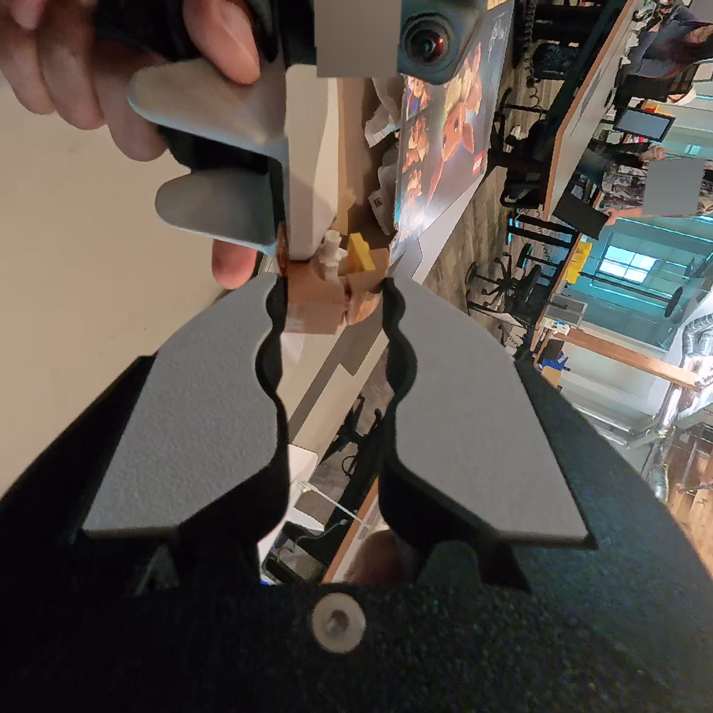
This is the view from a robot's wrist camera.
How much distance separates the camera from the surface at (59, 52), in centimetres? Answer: 13
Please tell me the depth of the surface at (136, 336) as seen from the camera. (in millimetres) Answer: 357
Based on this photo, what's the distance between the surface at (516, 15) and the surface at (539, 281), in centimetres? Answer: 281
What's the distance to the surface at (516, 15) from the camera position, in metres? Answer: 2.77
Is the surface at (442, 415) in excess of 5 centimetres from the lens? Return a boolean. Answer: True
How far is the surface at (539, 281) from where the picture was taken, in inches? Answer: 198
